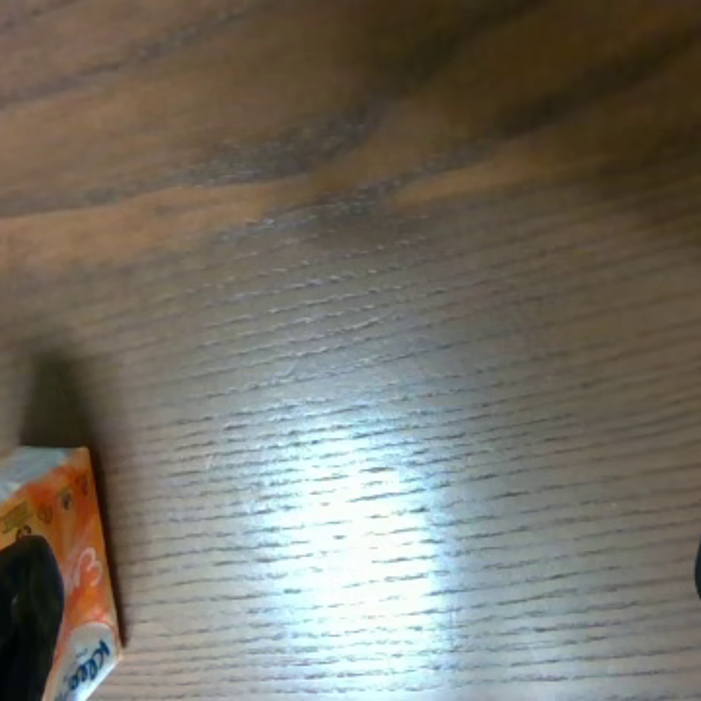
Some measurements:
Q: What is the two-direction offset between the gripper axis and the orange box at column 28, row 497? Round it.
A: Move the gripper 8 centimetres to the left and 3 centimetres down.
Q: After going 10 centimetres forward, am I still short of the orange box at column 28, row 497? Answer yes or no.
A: No.
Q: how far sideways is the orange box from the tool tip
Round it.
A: From here, 8 centimetres to the left.
